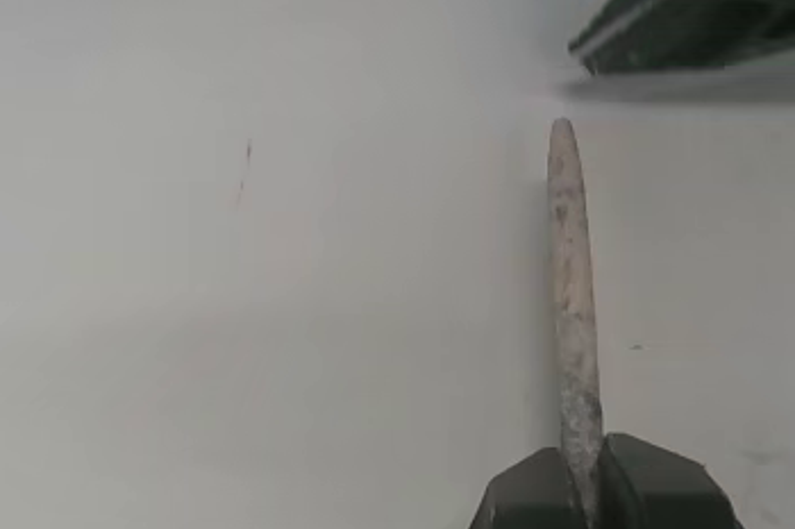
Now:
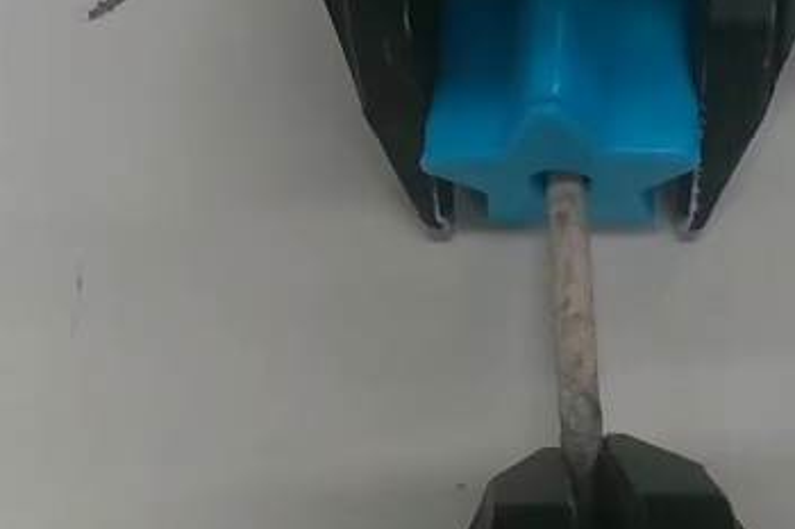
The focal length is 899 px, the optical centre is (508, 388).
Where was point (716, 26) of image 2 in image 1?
moved
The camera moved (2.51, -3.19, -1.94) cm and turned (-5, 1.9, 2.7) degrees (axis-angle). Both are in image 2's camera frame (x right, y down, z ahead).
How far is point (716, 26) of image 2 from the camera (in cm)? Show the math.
Same point in image 1: it moved, so can't triangulate
Depth by eye ≈ 9.7 cm
